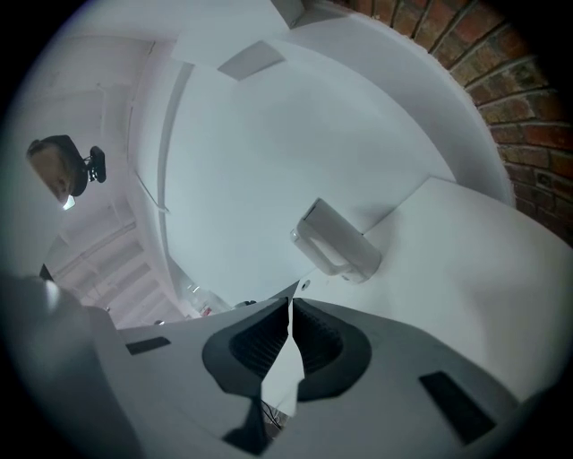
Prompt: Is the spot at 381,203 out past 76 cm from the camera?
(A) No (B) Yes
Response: A

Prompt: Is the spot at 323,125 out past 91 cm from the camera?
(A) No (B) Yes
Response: A

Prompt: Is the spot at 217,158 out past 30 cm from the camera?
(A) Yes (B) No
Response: A

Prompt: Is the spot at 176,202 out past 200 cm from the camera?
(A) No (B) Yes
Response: A

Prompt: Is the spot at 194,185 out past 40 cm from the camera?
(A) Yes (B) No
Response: A

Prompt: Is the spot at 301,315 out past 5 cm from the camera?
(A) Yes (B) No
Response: A

